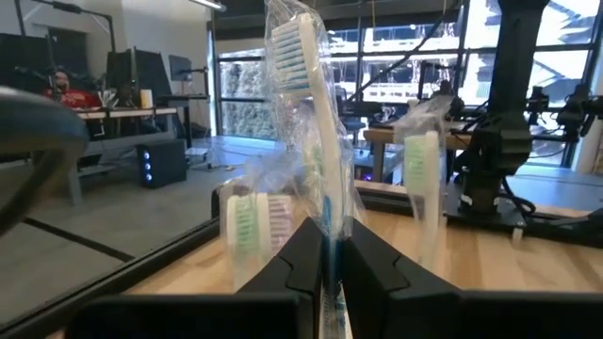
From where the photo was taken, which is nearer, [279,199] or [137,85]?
[279,199]

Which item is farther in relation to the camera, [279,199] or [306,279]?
[279,199]

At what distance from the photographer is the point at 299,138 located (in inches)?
3.95

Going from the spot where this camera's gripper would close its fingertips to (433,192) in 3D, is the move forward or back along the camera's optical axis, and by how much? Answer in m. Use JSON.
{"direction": "forward", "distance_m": 0.038}

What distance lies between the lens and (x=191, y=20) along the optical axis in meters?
4.974

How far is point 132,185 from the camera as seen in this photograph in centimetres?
350.2

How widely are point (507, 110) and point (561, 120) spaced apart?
127.0 centimetres

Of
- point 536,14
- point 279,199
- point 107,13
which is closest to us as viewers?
point 279,199

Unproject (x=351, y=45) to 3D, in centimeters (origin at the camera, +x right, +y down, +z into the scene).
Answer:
(70.2, -184.0, 440.8)

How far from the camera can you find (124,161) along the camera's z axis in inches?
148.41

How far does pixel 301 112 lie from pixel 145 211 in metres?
3.074

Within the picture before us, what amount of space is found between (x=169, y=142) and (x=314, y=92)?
377.7 cm

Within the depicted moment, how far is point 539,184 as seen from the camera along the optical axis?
3.212 m

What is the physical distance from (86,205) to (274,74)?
349.9cm

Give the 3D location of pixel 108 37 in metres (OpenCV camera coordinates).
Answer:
(-2.588, -1.802, 4.016)

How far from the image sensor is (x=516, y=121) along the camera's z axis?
453mm

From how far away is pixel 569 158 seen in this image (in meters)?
3.516

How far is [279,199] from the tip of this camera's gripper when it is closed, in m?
0.030

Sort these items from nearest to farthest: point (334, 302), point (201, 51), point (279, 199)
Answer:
point (334, 302), point (279, 199), point (201, 51)

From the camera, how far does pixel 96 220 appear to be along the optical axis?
256.7cm

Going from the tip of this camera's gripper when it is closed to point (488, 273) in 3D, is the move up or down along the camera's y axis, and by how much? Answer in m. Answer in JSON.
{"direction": "down", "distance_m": 0.106}

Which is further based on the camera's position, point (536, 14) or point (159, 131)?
point (159, 131)

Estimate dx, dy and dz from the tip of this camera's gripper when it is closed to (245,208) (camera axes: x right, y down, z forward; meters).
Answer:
(-0.036, -0.003, 0.027)

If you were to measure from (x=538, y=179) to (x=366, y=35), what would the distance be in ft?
9.249

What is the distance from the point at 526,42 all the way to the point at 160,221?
105.55 inches

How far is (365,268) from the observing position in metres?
0.069

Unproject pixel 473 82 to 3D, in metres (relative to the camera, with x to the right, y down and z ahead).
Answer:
(2.140, -1.136, 3.812)
